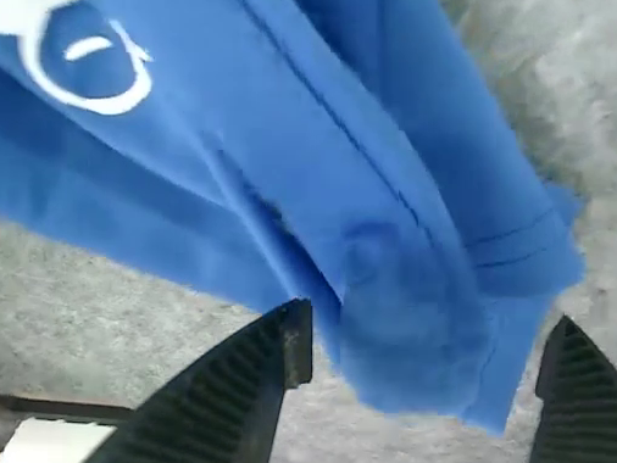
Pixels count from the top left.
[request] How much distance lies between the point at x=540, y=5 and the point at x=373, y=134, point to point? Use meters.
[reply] 0.050 m
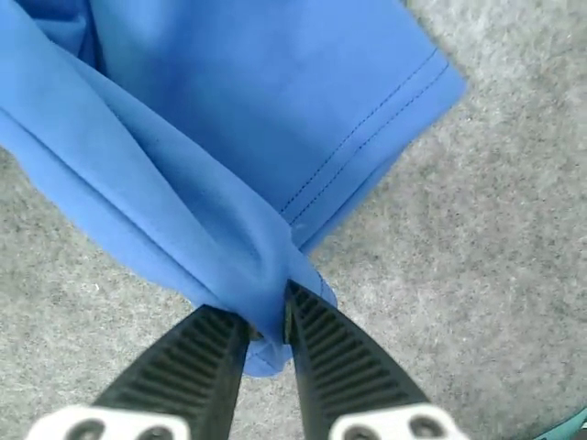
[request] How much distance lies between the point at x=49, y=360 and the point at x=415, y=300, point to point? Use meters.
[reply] 0.185 m
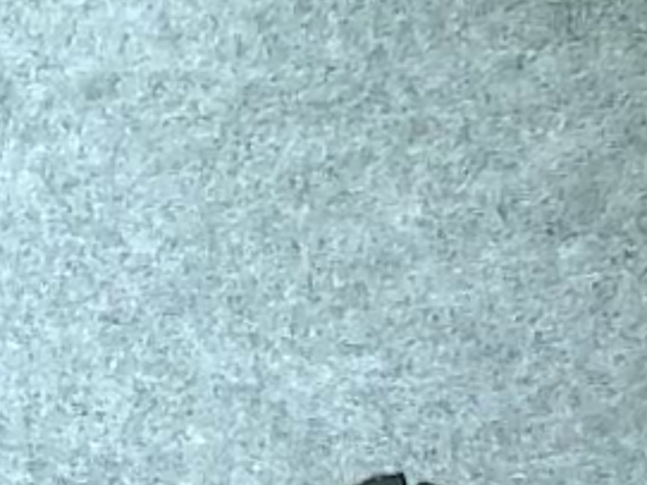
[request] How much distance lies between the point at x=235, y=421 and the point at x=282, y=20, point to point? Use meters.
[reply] 0.123 m
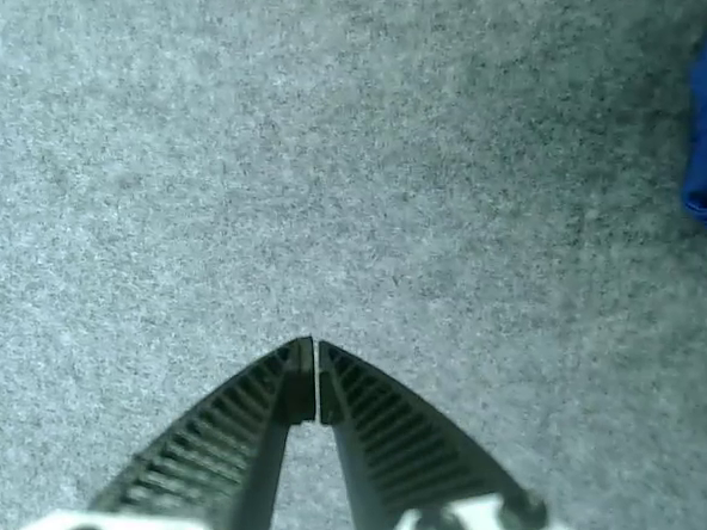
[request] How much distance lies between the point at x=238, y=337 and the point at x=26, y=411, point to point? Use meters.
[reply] 0.151 m
